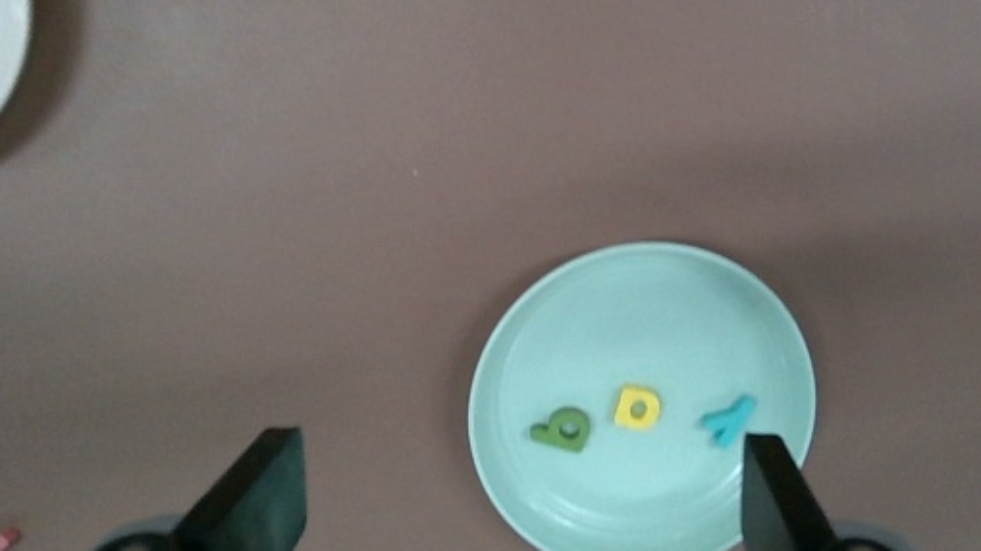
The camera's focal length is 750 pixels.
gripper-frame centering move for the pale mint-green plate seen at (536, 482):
0.01 m to the left / 0.15 m down
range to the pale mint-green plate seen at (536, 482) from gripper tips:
0.30 m
